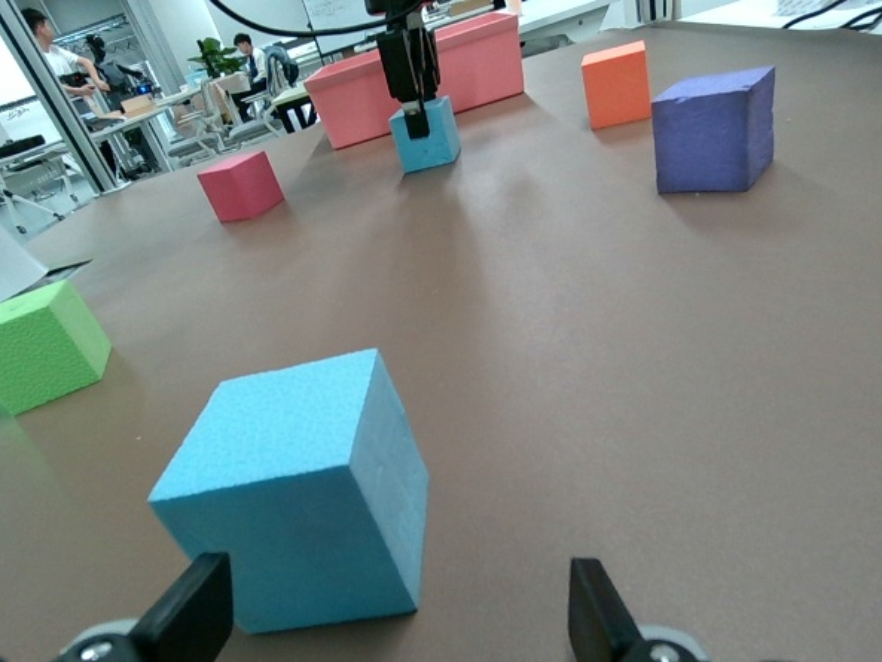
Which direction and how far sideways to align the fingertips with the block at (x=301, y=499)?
Probably 1.1 in left.

